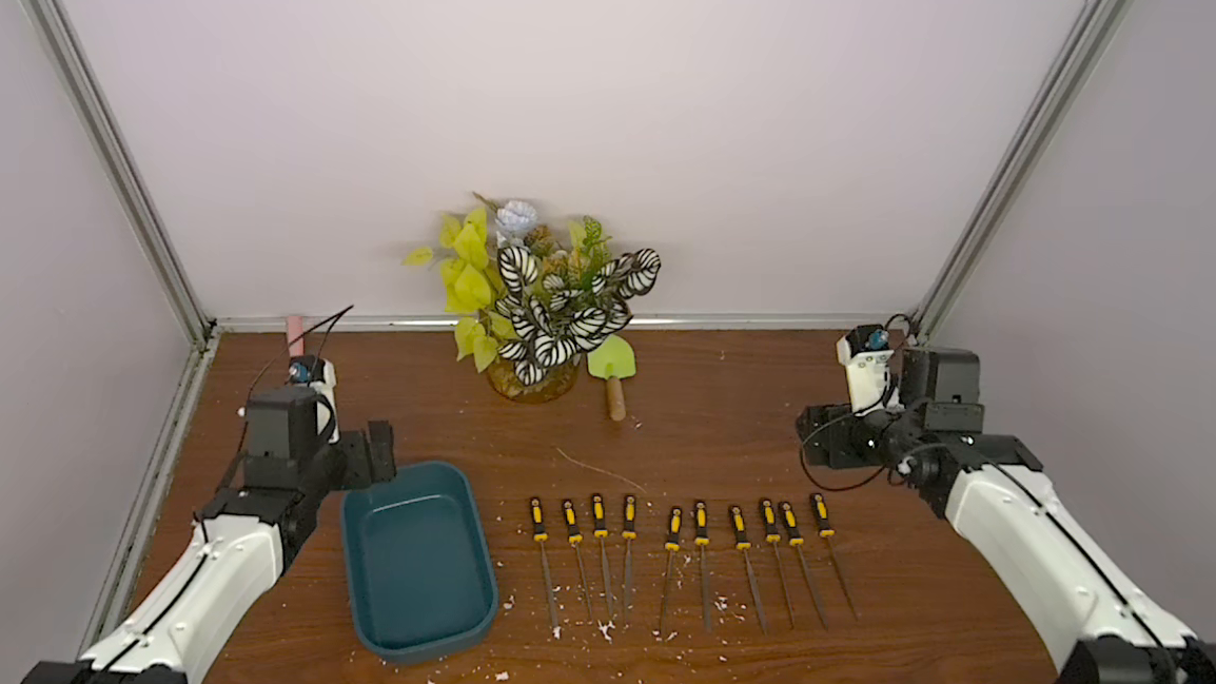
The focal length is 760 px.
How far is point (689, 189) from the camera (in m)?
1.074
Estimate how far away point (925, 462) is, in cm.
63.4
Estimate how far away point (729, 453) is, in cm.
109.8
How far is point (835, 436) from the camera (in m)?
0.796
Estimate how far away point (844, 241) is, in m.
1.153
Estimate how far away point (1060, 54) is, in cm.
92.3
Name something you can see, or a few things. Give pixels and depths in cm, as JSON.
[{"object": "green trowel wooden handle", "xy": [615, 363], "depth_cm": 119.3}, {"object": "potted artificial plant", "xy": [527, 301], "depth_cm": 90.1}]
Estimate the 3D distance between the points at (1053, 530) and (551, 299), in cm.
53.8
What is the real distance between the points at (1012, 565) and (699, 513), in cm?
47.0
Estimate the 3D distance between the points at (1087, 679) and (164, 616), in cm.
55.9
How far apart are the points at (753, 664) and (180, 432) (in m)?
0.862
